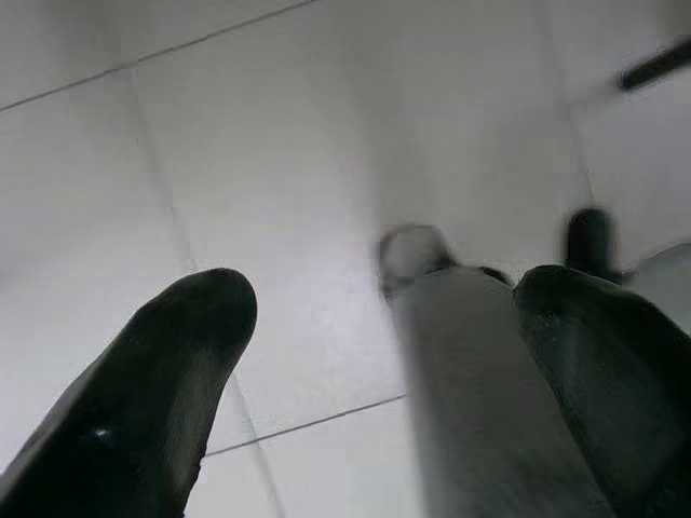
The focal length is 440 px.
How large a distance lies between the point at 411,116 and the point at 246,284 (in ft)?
1.714

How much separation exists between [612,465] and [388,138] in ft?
1.774

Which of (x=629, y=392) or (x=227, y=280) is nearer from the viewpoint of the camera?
(x=629, y=392)

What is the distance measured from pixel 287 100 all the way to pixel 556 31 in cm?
36.4

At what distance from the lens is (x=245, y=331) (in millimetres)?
96

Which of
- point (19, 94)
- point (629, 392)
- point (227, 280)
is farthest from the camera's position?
point (19, 94)

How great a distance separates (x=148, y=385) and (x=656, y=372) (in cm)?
7.2

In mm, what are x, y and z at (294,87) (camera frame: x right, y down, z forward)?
(-75, -216, 569)

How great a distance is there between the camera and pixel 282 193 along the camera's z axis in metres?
0.578

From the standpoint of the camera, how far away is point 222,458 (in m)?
0.614

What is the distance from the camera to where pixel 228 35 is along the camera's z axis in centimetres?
56.2

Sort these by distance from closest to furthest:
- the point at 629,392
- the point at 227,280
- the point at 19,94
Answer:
the point at 629,392 → the point at 227,280 → the point at 19,94

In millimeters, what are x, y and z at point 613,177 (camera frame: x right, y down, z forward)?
(352, -104, 592)

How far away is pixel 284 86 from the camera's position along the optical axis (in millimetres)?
569

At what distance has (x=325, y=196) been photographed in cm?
57.9

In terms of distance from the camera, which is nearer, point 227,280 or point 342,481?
point 227,280

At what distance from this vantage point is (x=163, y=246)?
0.580 m

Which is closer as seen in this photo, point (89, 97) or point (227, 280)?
point (227, 280)

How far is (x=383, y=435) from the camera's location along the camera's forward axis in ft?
2.034

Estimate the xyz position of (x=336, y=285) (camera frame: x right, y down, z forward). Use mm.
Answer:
(-21, 40, 590)

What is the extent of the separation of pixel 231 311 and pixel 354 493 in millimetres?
626

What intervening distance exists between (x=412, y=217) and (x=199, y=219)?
0.282 meters

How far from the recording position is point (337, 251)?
1.915 feet
